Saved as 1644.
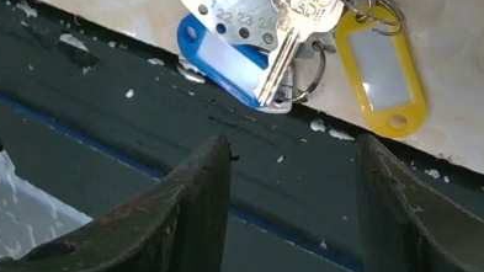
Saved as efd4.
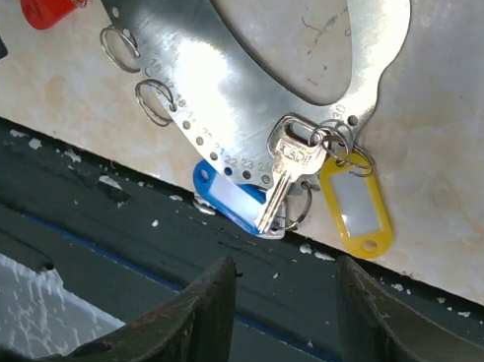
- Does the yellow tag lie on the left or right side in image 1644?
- right
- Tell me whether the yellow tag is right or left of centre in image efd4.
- right
